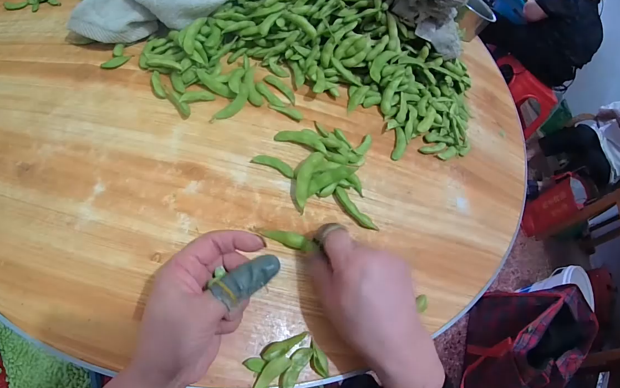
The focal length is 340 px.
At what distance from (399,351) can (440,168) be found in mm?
280

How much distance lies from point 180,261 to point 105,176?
144 mm

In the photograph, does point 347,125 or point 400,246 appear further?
point 347,125

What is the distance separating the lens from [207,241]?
24.9cm

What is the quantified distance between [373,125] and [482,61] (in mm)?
454

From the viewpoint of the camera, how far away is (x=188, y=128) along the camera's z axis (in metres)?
0.34

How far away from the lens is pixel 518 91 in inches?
56.34

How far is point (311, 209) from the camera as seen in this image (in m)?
0.35

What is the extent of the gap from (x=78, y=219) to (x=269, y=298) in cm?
19.9

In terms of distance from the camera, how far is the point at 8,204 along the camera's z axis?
9.61 inches

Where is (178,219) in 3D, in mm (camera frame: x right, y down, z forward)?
(-122, 23, 301)

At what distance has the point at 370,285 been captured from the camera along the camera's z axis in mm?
258

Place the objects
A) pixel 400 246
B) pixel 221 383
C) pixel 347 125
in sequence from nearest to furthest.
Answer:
pixel 221 383, pixel 400 246, pixel 347 125

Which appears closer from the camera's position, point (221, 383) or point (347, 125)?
point (221, 383)

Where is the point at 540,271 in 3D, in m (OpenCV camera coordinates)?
(1.311, 0.366, 1.546)

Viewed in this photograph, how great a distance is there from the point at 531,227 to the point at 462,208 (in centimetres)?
143.6

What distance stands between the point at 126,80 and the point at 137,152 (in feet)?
0.35

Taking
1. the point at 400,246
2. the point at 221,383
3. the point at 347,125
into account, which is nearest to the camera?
the point at 221,383

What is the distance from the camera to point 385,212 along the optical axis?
384 millimetres

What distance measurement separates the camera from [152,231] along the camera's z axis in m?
0.29

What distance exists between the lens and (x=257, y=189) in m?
0.34

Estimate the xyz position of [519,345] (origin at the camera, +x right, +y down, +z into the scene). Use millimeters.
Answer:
(660, 418, 818)
